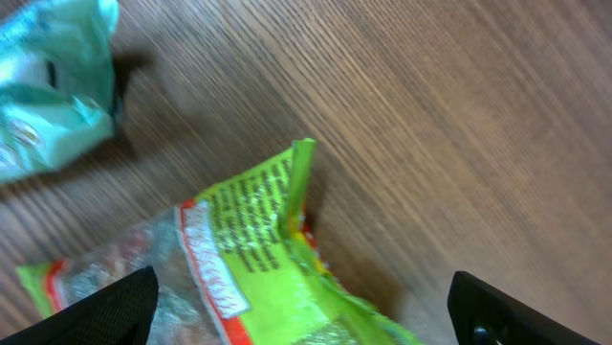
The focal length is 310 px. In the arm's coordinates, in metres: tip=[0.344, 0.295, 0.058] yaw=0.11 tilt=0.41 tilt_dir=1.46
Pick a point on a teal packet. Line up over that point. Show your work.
Teal packet: at (58, 94)
Where the gripper would land: (291, 237)
Offset right in the image ~ -0.093 m
Offset up in the image ~ 0.063 m
Image right, in the arm's axes = (cos(yaw), sin(yaw)) = (cos(0.11), sin(0.11)) = (0.994, 0.110)
Image up, in the arm's axes = (-sin(yaw), cos(yaw)) = (-0.110, 0.994)
Move = offset right * image right + offset up * image up = -0.093 * (0.994, 0.110) + 0.063 * (-0.110, 0.994) = (-0.099, 0.052) m
New position = tip + move = (0.344, 0.295) + (-0.099, 0.052) = (0.245, 0.347) m
Distance to move = sqrt((-0.099)**2 + 0.052**2) = 0.112 m
Lined up to begin with (within 0.02 m)? 0.112 >= 0.02, so no
